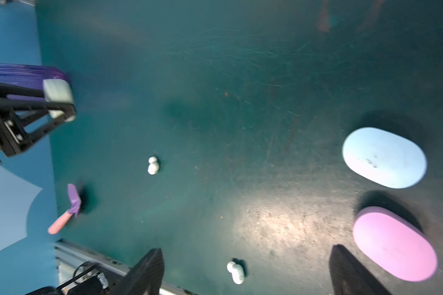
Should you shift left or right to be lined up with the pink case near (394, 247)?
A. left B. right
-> B
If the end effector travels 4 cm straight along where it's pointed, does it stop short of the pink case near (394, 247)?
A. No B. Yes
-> B
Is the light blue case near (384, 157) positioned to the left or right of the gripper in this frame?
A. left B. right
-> B
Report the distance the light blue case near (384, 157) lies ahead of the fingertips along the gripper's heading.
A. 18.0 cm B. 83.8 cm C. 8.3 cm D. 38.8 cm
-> C
